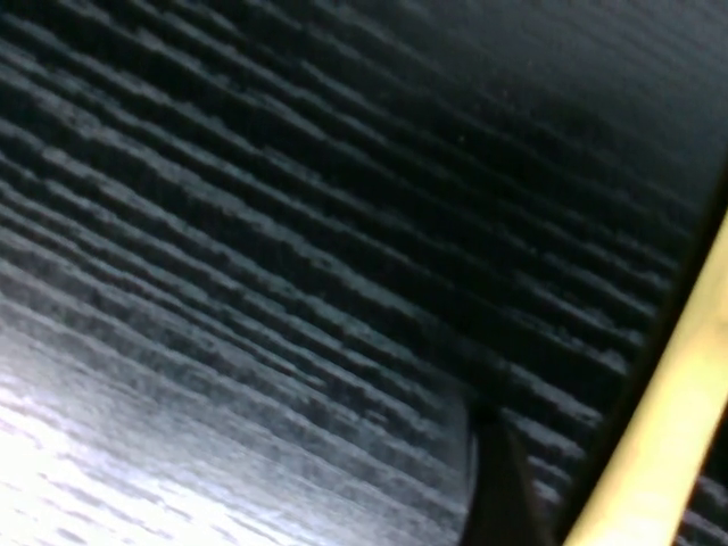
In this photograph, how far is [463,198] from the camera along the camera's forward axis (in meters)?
0.113

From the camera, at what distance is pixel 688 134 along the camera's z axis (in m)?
0.112

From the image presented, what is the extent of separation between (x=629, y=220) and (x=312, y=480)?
7.0 cm

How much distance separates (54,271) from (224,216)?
1.15 inches

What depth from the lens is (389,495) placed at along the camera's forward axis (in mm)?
124

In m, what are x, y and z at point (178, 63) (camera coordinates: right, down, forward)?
(-0.028, -0.035, 0.107)

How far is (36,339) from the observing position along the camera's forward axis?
11.6 centimetres

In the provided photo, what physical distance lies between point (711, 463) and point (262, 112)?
0.097m

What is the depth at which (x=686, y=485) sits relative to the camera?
0.117 meters

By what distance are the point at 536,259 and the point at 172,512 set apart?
0.077m

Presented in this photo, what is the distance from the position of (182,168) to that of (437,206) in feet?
0.136

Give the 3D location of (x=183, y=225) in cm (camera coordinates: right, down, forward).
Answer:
(-2.9, -1.0, 11.2)

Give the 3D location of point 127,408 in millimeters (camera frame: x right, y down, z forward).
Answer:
(-40, 21, 119)

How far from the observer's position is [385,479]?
4.83 inches

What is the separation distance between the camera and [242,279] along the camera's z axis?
4.51 inches

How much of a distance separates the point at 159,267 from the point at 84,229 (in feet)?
0.043

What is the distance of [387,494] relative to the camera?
12.4cm

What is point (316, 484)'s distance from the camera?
0.121 meters
